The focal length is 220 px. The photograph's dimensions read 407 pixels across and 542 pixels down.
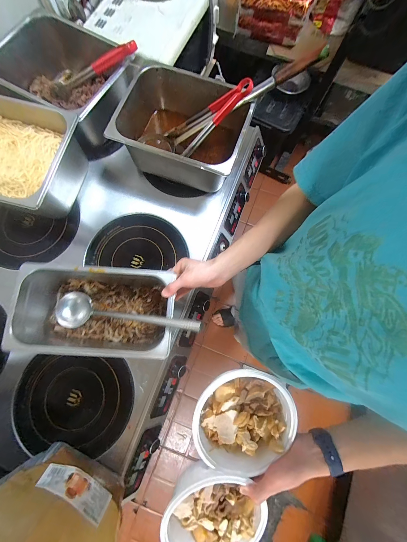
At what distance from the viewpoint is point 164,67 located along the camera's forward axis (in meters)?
0.593

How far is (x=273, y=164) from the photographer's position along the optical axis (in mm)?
1557

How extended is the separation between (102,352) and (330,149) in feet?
1.655

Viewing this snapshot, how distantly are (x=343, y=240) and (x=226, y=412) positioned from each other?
1.040 feet

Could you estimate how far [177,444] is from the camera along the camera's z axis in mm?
1310

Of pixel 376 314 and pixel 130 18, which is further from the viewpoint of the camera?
pixel 130 18

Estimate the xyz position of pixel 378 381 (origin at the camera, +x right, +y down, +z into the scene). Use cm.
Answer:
(17.6, 11.1, 21.9)

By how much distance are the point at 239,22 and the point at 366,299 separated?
195.6 cm

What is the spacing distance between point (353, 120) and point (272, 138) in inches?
51.00

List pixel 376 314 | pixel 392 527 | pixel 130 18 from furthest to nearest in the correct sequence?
pixel 392 527 → pixel 130 18 → pixel 376 314

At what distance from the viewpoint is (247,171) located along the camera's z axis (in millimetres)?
701

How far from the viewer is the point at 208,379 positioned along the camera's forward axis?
54.08 inches

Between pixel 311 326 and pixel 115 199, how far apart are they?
71.3 cm

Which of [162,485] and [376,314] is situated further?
[162,485]

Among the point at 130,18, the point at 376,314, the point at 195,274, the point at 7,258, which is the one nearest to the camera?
the point at 376,314

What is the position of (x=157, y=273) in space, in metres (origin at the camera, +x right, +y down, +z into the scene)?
(-0.096, 0.006, 0.455)

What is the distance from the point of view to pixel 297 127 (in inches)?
50.99

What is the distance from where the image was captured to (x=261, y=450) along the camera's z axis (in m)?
0.364

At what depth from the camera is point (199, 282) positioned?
0.418 meters

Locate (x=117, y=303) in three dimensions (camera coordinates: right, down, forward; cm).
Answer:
(-21.3, 8.0, 54.3)

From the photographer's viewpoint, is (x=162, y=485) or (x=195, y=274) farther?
(x=162, y=485)

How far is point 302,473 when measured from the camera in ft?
1.090

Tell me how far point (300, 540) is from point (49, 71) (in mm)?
2613
